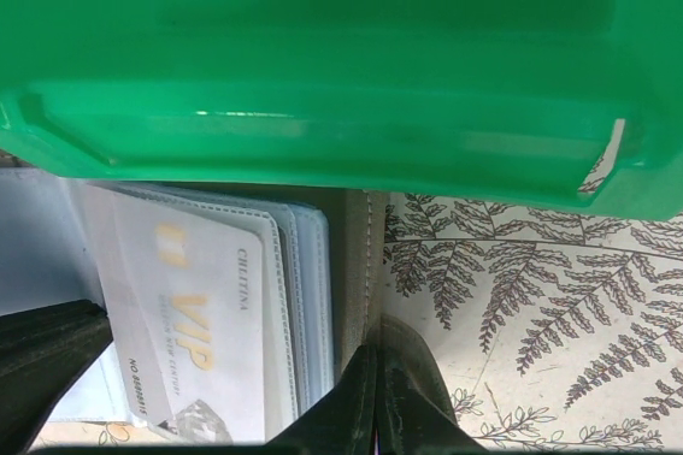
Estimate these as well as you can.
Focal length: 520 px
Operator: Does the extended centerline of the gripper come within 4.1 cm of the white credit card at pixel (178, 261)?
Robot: no
